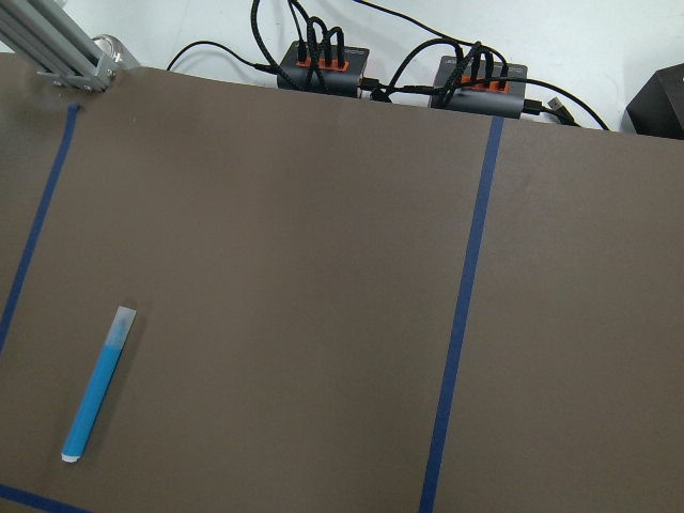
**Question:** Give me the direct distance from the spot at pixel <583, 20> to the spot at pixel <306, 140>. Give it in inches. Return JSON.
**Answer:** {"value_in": 14.2}

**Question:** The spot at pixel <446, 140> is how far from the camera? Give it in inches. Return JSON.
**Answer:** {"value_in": 17.2}

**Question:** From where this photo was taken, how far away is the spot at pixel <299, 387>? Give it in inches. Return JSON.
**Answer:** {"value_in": 16.0}

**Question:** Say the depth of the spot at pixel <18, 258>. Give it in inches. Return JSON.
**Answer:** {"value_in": 18.3}

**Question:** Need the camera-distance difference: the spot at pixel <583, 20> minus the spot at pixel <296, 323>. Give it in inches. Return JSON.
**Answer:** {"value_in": 5.5}

